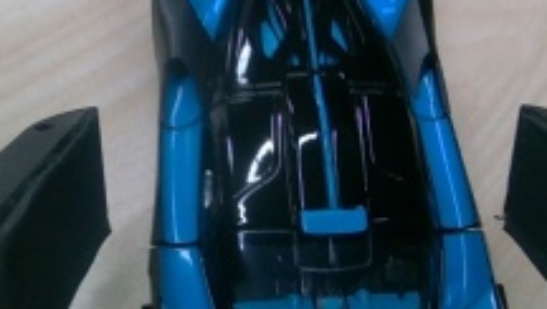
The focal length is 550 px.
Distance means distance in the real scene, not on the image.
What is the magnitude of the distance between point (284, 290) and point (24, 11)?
0.108 metres

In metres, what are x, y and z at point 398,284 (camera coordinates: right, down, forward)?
(0.020, 0.020, 0.090)

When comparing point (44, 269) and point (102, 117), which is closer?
point (44, 269)

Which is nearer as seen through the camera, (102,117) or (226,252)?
(226,252)

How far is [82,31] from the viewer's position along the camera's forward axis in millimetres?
144

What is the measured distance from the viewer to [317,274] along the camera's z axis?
8.8 centimetres

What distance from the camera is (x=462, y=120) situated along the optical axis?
0.147 metres

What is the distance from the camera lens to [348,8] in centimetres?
10.3

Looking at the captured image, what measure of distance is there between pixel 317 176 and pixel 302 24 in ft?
0.094

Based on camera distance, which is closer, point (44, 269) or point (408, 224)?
point (44, 269)

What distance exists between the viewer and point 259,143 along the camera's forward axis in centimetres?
9.3

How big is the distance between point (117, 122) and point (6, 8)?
48 mm

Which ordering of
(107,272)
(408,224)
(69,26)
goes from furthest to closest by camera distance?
1. (69,26)
2. (107,272)
3. (408,224)

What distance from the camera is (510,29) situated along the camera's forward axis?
0.528 ft

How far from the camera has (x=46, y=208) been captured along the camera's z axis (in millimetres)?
73

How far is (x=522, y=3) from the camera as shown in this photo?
165 millimetres

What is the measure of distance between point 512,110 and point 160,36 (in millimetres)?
98

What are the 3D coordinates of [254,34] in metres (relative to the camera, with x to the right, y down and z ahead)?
(-0.004, -0.022, 0.099)

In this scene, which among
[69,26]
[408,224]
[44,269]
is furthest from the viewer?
[69,26]

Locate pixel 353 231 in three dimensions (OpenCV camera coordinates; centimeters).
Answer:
(1.3, 1.2, 8.9)

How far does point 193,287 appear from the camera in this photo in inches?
3.45

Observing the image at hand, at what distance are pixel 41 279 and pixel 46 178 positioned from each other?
0.013 metres

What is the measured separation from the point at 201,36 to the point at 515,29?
10.5cm
